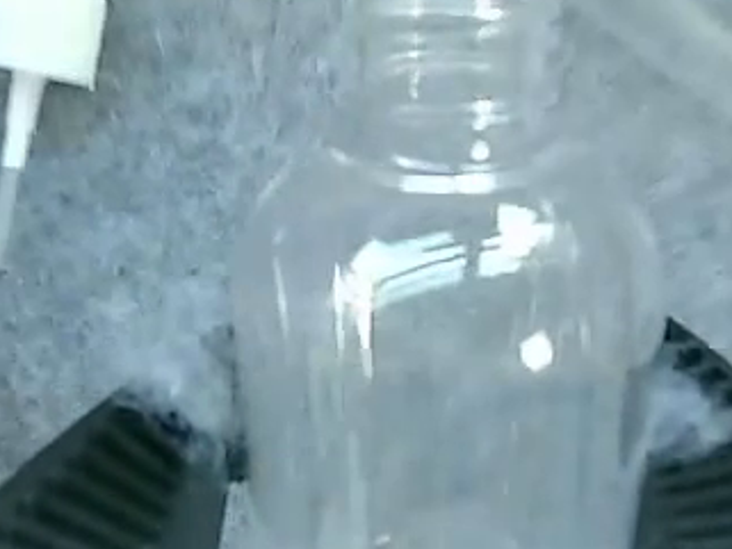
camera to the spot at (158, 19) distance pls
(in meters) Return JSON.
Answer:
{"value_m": 0.191}
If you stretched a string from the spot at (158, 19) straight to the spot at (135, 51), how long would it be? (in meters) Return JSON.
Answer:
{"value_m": 0.008}
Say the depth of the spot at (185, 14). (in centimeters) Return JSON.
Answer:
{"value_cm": 19.1}
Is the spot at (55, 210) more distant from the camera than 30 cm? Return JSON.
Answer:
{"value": false}
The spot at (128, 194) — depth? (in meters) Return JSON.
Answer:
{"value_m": 0.198}
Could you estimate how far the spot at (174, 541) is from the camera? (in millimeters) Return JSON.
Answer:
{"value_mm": 101}
